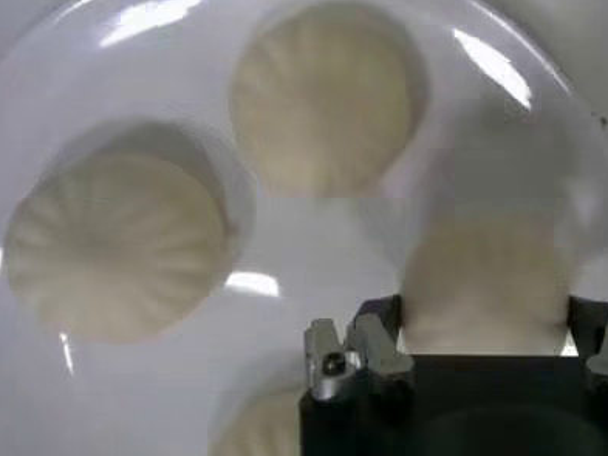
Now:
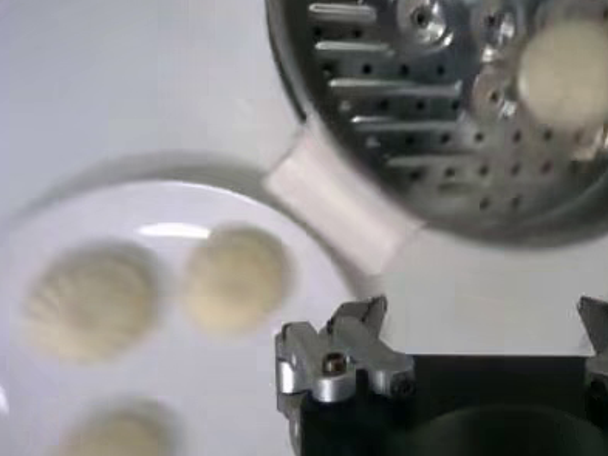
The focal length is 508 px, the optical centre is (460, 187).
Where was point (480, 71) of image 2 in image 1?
out of view
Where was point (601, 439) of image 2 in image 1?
on the gripper
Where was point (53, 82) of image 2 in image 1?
out of view
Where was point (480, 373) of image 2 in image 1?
on the gripper
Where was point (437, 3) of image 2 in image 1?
out of view
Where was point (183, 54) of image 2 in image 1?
out of view
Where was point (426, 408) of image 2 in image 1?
on the gripper
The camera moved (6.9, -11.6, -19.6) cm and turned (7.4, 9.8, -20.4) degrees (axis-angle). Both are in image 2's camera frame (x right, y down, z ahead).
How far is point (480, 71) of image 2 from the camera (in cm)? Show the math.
Same point in image 1: out of view, so can't triangulate
Estimated depth ≈ 34.1 cm
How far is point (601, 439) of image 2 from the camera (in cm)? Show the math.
Same point in image 1: it moves with the camera, so can't triangulate
Estimated depth ≈ 12.8 cm
